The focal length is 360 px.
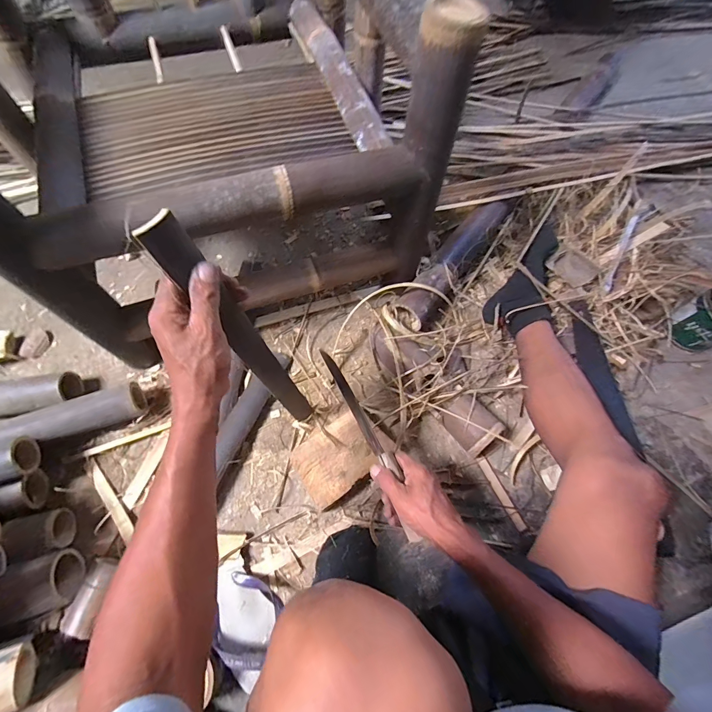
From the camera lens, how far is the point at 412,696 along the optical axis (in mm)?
170

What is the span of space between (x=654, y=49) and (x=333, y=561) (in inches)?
68.92

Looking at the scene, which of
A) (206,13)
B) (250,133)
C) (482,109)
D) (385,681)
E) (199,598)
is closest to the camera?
(385,681)

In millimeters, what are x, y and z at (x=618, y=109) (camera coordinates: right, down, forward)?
(737, -692, 1001)

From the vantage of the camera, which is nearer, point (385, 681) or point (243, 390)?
point (385, 681)

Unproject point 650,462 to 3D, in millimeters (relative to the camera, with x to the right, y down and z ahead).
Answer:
(531, 191, 643)

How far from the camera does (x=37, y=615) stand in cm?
53.0

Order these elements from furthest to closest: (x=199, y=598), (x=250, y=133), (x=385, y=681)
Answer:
(x=250, y=133), (x=199, y=598), (x=385, y=681)

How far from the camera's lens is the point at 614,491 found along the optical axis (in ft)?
1.532

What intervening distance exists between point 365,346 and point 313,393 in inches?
5.99

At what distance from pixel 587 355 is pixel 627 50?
1.188 metres

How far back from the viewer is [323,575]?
0.567 meters

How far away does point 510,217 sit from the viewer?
86.1 cm

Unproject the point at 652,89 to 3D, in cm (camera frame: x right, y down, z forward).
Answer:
(99.4, -89.2, 119.5)

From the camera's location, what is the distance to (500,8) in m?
1.291

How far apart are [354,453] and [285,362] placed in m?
0.235

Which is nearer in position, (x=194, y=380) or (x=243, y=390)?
(x=194, y=380)

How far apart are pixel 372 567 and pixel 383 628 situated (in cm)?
43.9

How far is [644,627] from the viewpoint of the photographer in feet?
1.349

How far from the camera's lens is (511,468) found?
657mm

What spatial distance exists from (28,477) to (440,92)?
0.820m

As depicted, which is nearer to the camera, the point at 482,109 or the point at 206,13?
the point at 206,13

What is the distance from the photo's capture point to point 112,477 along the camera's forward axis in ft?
2.079
